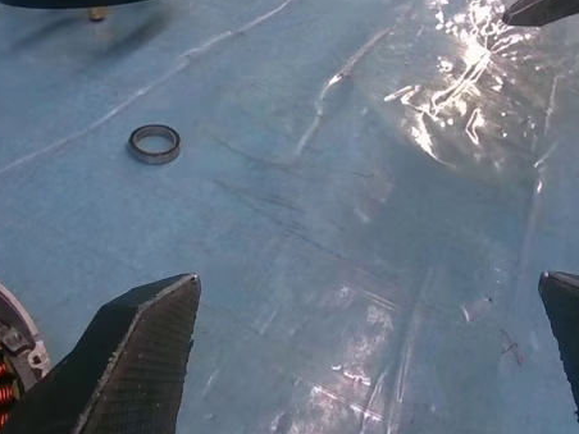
Could you estimate how much farther the spot at pixel (8,44) is from the camera than the spot at pixel (568,0), in cm? Format: JSON
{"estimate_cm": 6.4}

Check the photo: how much farther is the spot at pixel (315,10) than the spot at pixel (287,131), in cm? Format: JSON
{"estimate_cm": 7.5}

How far does the spot at pixel (89,182) lie from the point of view of this shot, in cm? Format: JSON
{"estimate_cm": 18.8}

the depth at the spot at pixel (82,145), in cm? Format: JSON
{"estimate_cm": 20.1}

Depth reading at the spot at pixel (151,260), in cm? Format: JSON
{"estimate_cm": 16.9}

